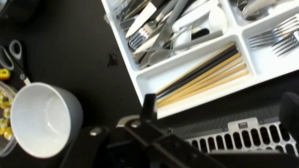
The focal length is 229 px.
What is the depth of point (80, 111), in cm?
51.2
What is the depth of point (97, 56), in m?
0.53
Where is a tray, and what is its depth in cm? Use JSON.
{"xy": [151, 84], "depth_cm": 48.7}
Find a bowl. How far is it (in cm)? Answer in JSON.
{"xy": [42, 120], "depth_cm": 55.1}
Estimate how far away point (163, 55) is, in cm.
45.0
